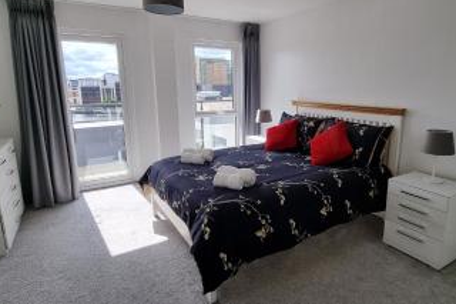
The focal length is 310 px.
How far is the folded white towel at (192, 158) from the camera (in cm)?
306.8
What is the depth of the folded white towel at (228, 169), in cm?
249.8
